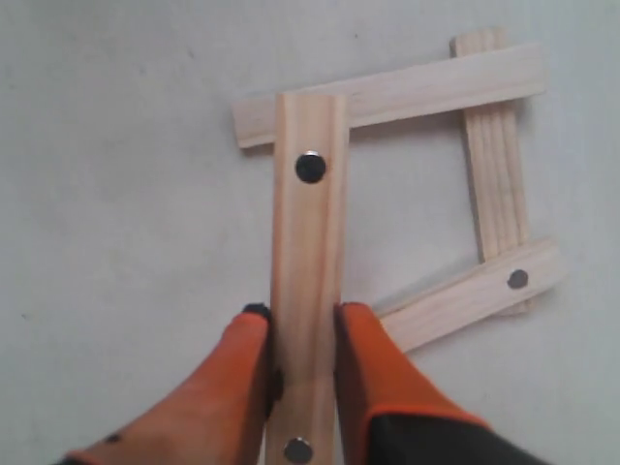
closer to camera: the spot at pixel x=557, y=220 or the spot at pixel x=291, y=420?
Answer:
the spot at pixel x=291, y=420
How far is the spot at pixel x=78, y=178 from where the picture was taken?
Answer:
approx. 17.9cm
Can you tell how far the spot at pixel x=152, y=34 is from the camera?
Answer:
approx. 17.1cm
